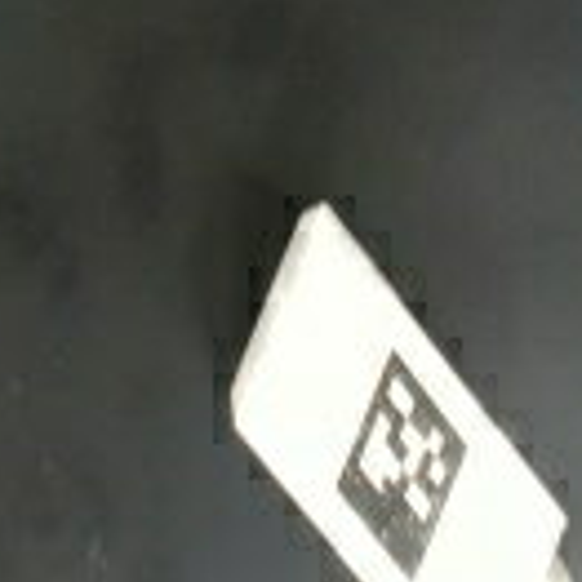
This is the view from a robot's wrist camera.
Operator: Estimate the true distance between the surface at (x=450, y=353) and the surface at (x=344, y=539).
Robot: Roughly 47 millimetres.
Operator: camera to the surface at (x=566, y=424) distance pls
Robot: Roughly 173 millimetres.
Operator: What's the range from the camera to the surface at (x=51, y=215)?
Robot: Roughly 157 millimetres.
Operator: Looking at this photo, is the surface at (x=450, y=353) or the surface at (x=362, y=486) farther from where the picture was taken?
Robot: The surface at (x=450, y=353).
